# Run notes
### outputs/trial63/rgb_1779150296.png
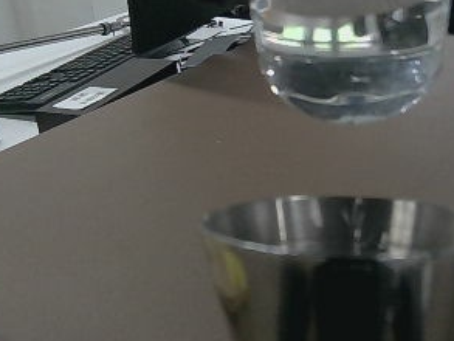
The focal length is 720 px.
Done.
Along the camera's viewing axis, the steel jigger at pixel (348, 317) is 11 centimeters out.
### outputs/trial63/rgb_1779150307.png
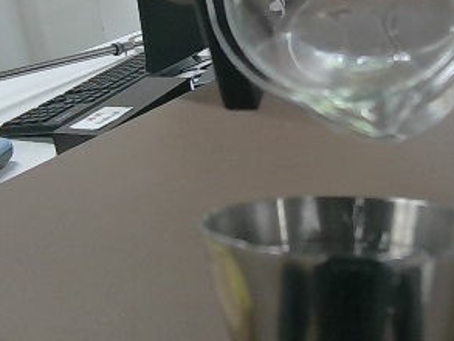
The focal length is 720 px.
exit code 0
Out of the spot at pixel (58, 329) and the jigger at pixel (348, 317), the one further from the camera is the spot at pixel (58, 329).
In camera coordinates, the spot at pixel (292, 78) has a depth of 15 centimeters.
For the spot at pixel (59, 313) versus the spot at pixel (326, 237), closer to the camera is the spot at pixel (326, 237).
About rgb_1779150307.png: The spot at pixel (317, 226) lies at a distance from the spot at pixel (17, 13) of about 261 centimeters.
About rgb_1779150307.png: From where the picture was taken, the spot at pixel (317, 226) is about 16 centimeters away.
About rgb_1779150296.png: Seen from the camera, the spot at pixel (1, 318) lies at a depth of 49 centimeters.
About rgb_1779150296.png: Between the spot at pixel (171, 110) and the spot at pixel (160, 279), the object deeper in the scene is the spot at pixel (171, 110).
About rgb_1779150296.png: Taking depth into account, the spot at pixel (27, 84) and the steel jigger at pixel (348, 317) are 119 centimeters apart.
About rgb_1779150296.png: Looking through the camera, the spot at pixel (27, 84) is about 123 centimeters away.
